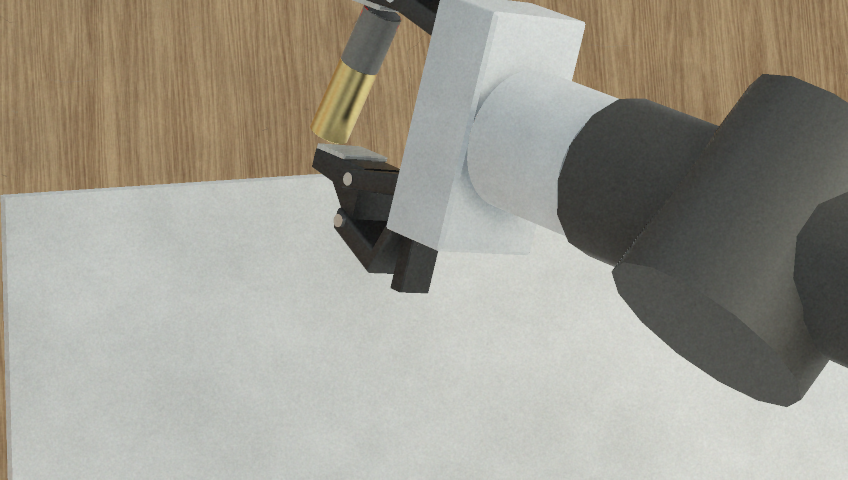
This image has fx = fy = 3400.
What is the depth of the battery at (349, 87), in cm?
123.0
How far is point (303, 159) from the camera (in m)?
2.146
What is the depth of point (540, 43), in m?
1.133
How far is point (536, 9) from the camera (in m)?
1.148
